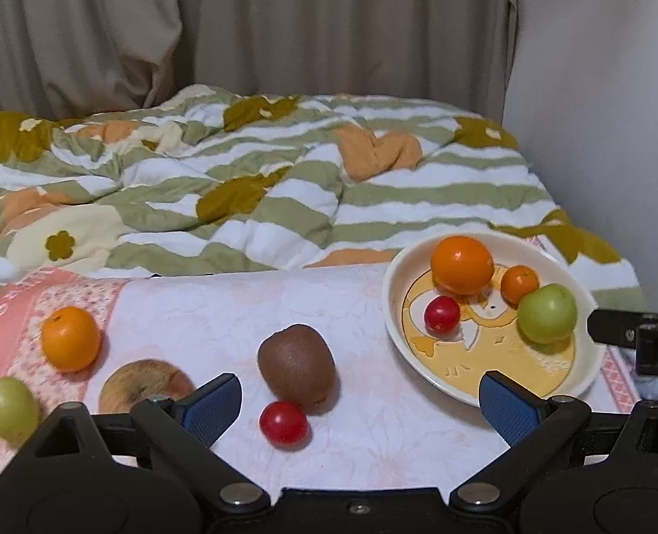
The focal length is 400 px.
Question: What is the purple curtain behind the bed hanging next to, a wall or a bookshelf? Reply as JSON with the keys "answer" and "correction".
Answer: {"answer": "a wall", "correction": "The curtain is greyish-brown, not purple."}

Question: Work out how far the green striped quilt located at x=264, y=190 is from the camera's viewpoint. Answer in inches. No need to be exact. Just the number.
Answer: 30

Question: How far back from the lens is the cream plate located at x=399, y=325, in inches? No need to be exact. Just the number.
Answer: 13

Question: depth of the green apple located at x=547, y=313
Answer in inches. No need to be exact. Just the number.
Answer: 11

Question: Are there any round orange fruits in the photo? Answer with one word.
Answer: Yes

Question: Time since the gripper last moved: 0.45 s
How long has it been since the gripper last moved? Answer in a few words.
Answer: 0.45 s

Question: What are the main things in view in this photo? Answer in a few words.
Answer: Fruit, a plate, a striped quilt, a curtain and a gripper

